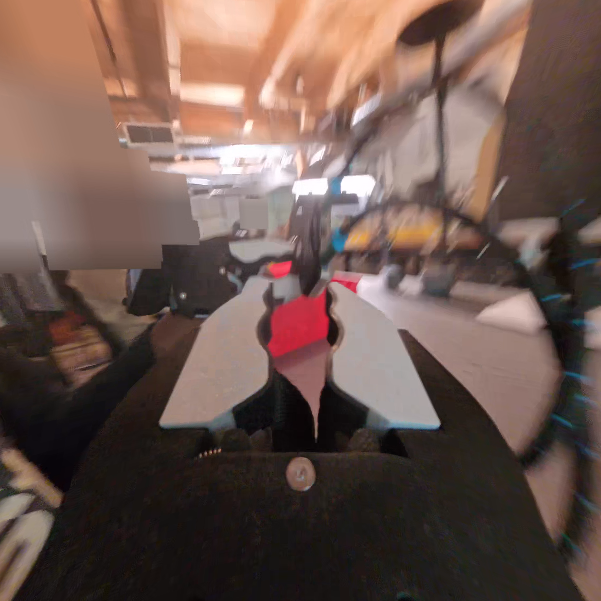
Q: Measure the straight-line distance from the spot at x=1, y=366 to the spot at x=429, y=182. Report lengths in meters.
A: Roughly 2.42 m.
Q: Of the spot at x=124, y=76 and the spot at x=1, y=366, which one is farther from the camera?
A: The spot at x=124, y=76.
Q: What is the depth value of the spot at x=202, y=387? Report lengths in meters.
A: Roughly 0.07 m.
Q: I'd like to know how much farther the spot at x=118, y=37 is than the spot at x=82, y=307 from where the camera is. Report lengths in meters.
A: Roughly 2.15 m.
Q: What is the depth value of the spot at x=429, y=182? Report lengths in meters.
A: Roughly 2.01 m.
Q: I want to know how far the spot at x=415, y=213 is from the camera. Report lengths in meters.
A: Roughly 3.22 m.
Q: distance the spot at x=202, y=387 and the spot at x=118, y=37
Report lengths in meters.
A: Roughly 4.66 m.
